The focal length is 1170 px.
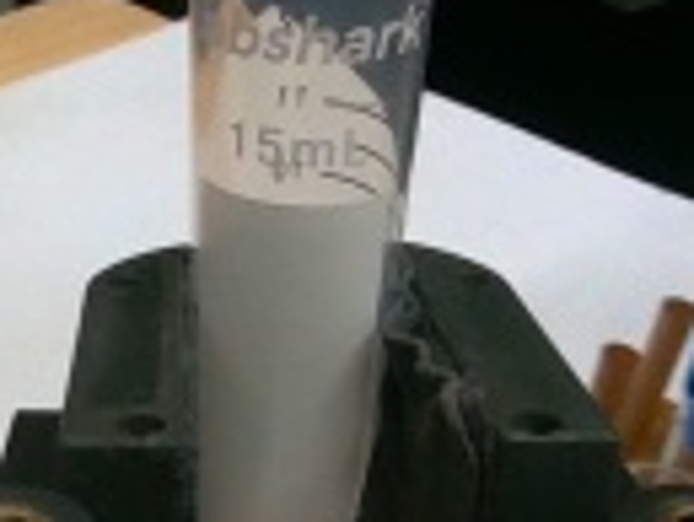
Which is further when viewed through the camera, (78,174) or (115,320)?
(78,174)

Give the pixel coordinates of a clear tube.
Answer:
(303, 277)

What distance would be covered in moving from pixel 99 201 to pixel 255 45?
393mm

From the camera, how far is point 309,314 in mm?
76

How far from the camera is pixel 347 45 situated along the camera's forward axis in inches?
2.69

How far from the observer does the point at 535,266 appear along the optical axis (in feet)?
1.523

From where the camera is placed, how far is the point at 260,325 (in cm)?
7.7

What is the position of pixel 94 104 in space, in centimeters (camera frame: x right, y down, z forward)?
(-11.4, -7.0, 51.6)

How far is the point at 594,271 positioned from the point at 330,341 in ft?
1.322

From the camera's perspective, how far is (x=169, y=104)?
52.8 centimetres

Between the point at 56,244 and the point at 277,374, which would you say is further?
the point at 56,244

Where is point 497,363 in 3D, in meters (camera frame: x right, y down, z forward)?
(0.009, 0.006, 0.074)

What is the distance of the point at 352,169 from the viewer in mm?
72

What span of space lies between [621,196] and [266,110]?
47.1 cm

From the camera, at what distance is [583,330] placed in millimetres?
435

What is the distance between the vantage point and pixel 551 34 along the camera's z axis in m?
1.058

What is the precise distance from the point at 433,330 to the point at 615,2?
120 mm

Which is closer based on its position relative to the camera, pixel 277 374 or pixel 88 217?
pixel 277 374
